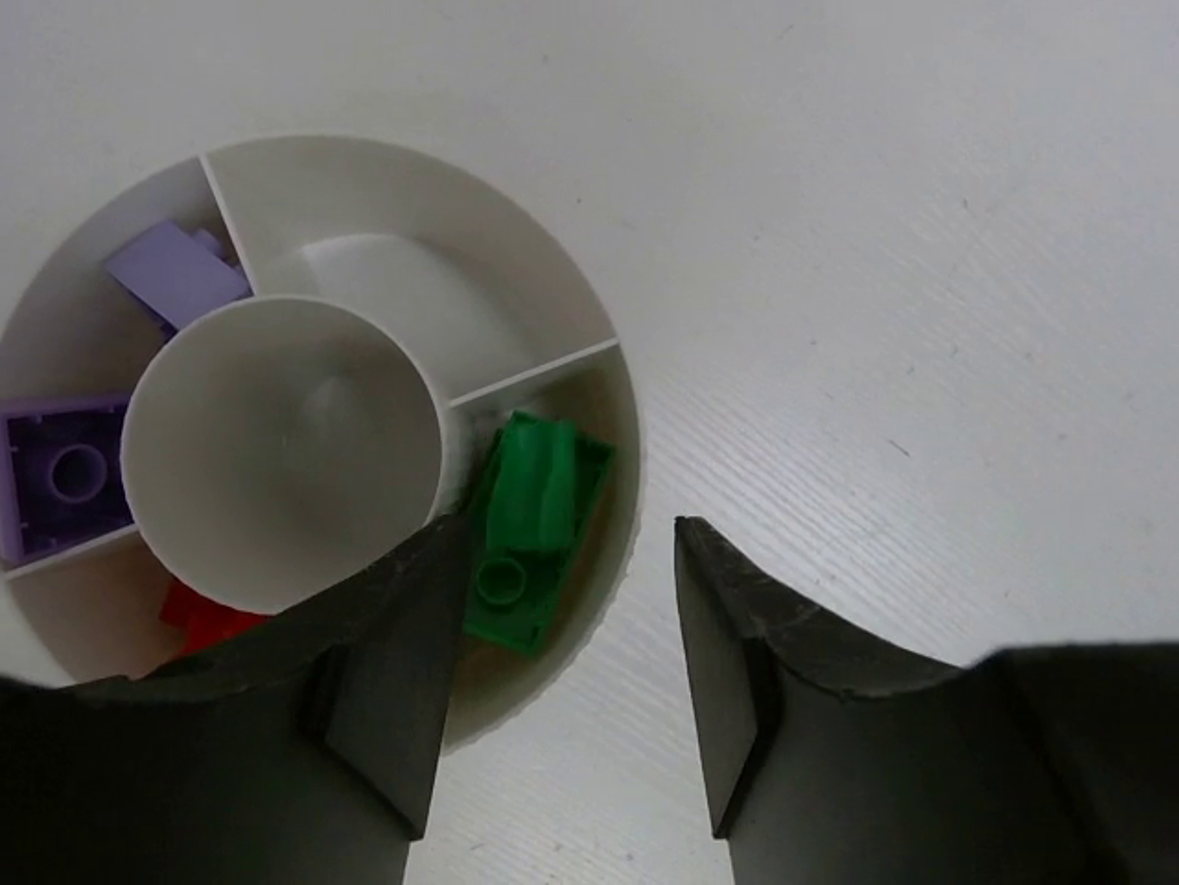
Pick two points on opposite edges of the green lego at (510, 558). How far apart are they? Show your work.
True span ≈ 6.1 cm
Endpoints: (480, 636), (565, 422)
Apparent span = √((565 - 480)² + (636 - 422)²) = 230 px
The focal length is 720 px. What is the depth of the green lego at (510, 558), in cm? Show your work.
Distance = focal length · true span / apparent span = 720 · 6.1 / 230 = 19.1 cm
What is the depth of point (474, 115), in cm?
25.9
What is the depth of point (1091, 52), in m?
0.284
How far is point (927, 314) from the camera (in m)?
0.275
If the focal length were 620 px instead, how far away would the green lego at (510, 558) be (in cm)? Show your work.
Distance = focal length · true span / apparent span = 620 · 6.1 / 230 = 16.4 cm
